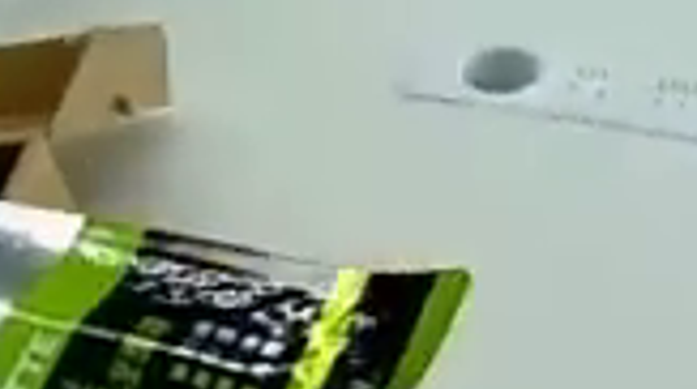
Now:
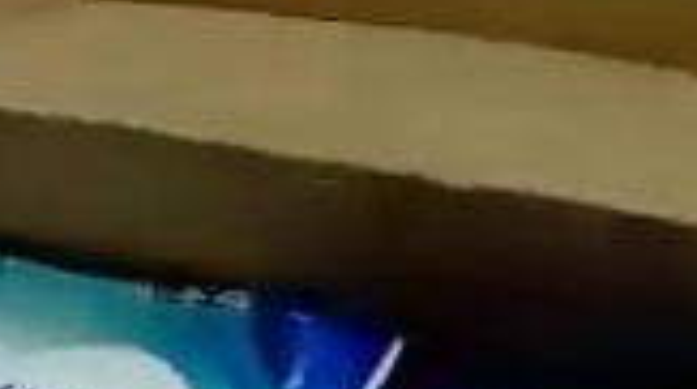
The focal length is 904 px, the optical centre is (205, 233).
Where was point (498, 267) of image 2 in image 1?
out of view
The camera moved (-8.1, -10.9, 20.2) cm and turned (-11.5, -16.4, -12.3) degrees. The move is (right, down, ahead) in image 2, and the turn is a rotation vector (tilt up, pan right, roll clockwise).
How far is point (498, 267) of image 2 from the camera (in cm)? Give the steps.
In image 1: out of view, so can't triangulate
Depth by eye ≈ 13.8 cm
